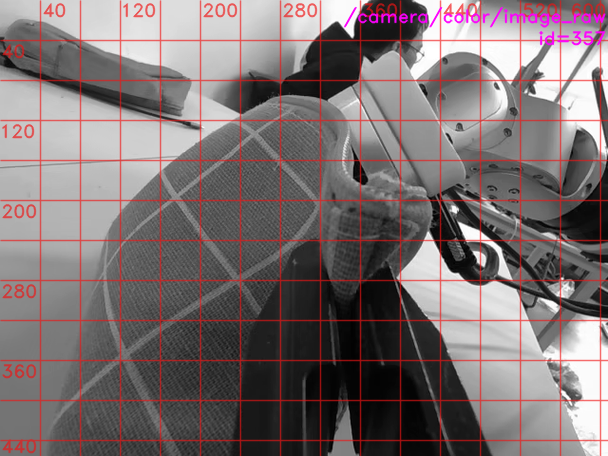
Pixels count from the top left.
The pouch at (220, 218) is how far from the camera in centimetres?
~11.6 cm
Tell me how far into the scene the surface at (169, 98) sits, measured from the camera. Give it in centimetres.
~55.2 cm
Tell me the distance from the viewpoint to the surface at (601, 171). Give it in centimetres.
~21.8 cm
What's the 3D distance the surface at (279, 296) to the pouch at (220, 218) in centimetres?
~5.7 cm
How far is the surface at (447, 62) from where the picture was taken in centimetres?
~20.7 cm
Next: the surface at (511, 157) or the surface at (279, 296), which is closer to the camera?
The surface at (279, 296)
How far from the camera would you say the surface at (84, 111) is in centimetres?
~43.0 cm
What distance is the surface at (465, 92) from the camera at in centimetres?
~19.5 cm
